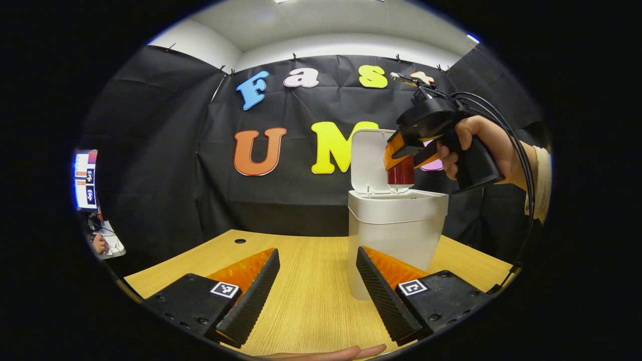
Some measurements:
Taking 500 millimetres as the threshold, is pixel (202,162) beyond it from the camera? Return a boolean.
=> true
Say how much deeper pixel (420,181) sits than the light wooden tabletop at (310,301). Use mm.
=> 438
depth check: the upright lid at (368,160) beyond pixel (306,112)? Return a boolean.
=> false
